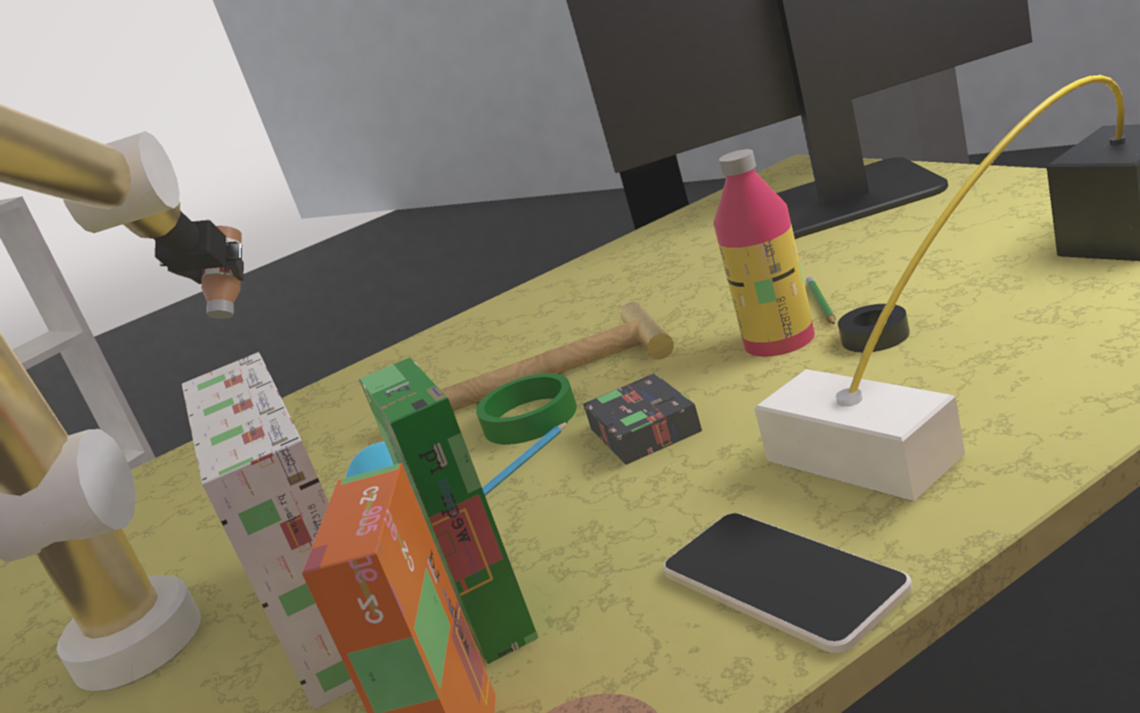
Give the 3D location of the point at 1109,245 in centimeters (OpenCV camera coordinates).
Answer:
(47.7, -9.8, 93.1)

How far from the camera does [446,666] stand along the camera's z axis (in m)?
0.561

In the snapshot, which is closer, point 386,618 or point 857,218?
point 386,618

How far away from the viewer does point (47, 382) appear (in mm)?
4294

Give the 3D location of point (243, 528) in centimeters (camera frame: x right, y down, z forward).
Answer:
(-19.7, 10.4, 63.5)

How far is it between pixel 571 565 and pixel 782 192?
768 mm

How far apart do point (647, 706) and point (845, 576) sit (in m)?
0.146

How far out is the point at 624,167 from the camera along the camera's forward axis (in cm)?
125.6

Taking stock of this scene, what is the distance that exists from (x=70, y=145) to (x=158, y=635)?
1.342ft

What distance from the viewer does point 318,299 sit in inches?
167.16

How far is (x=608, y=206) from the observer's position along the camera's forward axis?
423.4cm

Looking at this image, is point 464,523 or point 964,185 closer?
point 464,523

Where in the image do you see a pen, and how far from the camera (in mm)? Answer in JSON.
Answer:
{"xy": [820, 300], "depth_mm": 1022}

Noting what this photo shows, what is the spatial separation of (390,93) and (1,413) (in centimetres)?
449.3

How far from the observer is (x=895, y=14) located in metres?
1.218

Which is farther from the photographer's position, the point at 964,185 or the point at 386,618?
the point at 964,185

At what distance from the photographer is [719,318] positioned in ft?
3.533

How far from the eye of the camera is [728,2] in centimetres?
119.7

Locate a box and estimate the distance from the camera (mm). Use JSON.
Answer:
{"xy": [642, 418], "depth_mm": 863}
